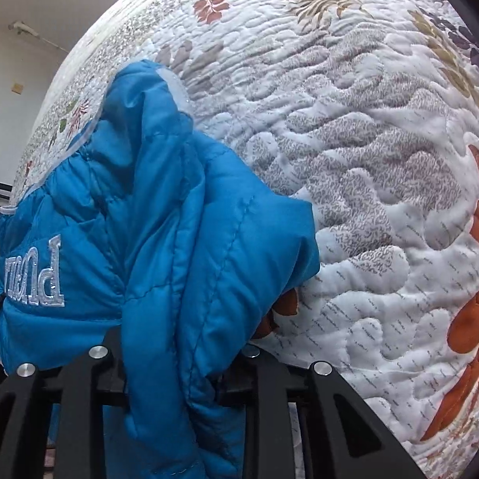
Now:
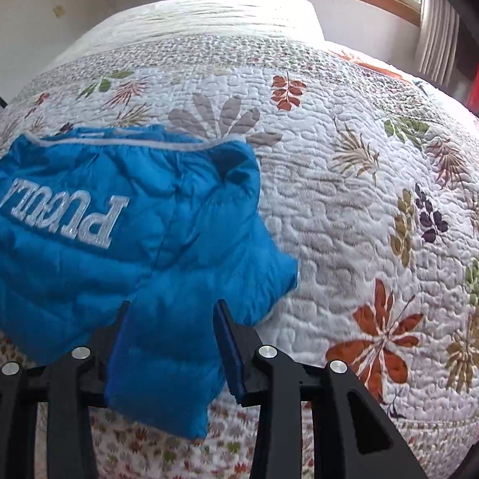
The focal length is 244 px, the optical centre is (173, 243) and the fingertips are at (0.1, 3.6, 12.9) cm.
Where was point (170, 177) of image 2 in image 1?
[85, 184]
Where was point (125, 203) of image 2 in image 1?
[59, 243]
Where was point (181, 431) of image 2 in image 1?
out of view
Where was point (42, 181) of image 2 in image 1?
[18, 250]
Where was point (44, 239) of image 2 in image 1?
[24, 314]
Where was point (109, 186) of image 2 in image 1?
[50, 228]
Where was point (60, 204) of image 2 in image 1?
[24, 270]
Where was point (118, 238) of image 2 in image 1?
[68, 289]
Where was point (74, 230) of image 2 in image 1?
[36, 295]
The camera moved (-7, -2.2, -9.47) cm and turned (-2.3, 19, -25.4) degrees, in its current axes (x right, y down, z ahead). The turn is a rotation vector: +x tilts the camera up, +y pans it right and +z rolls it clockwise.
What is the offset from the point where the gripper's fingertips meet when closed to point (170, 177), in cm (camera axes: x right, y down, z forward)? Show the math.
Match in image 1: (85, 184)
Lens distortion: small
Corrected for the turn = (85, 184) rotated by (2.3, -19, 25.4) degrees = (24, 104)
Parallax in x = 24 - 170 = -146 px
Pixels from centre = 24 - 173 = -149 px
Depth = (focal length · move right - pixels from centre · move ahead) / parallax = (244 · (-7) - (-149) · (-9.47)) / (-146) = (-1708 - 1411.03) / (-146) = -3119.03 / (-146) = 21.4 cm
Right of the camera ≈ -0.3 cm
Down from the camera ≈ -6.0 cm
From the fingertips = (right, down, depth) - fingertips = (-0.3, -6.0, 21.4) - (0.1, 3.6, 12.9) = (-0.4, -9.6, 8.5) cm
If I closed now, would that point be between the fingertips? no
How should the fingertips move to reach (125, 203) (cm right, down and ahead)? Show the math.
Match in image 1: (59, 243)
Lens distortion: small
Corrected for the turn = (59, 243) rotated by (2.3, -19, 25.4) degrees = (-43, 150)
Parallax in x = -43 - 125 = -168 px
Pixels from centre = -43 - 173 = -216 px
Depth = (focal length · move right - pixels from centre · move ahead) / parallax = (244 · (-7) - (-216) · (-9.47)) / (-168) = (-1708 - 2045.52) / (-168) = -3753.52 / (-168) = 22.3 cm
Right of the camera ≈ -4.5 cm
Down from the camera ≈ -3.8 cm
From the fingertips = (right, down, depth) - fingertips = (-4.5, -3.8, 22.3) - (0.1, 3.6, 12.9) = (-4.6, -7.4, 9.4) cm
If I closed now, would that point be between the fingertips? no
